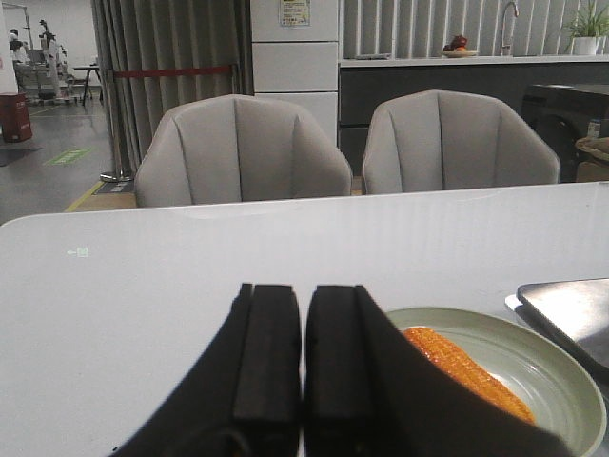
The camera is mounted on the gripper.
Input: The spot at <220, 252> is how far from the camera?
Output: Around 26.3 inches.
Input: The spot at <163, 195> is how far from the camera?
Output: Around 41.1 inches.
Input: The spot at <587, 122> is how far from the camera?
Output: Around 77.4 inches.
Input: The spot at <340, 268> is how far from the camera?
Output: Around 24.0 inches.
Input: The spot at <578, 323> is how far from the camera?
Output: Around 16.1 inches.
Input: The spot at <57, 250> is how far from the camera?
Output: Around 27.1 inches.
